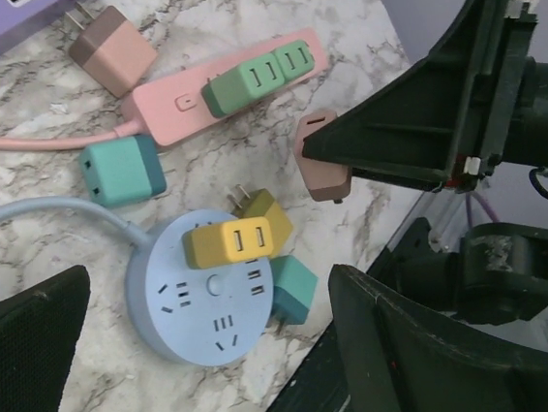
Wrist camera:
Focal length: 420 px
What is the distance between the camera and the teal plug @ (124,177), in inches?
10.4 in
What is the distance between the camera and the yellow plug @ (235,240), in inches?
10.0 in
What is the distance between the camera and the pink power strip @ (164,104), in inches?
11.5 in
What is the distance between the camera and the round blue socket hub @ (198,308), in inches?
11.1 in
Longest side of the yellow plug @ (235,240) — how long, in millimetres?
55 mm
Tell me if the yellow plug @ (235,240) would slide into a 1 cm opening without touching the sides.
nope
